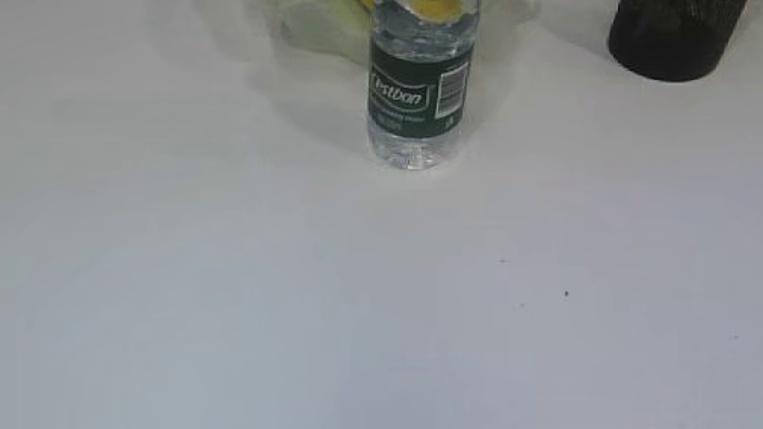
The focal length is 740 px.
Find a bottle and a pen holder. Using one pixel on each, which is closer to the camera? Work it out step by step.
Bottle: pixel (420, 79), depth ≈ 41.9 cm
Pen holder: pixel (679, 20), depth ≈ 49.5 cm
Depths: 41.9 < 49.5
Closer: bottle
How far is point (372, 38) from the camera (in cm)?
42.4
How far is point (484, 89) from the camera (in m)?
0.526
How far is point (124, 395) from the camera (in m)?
0.380
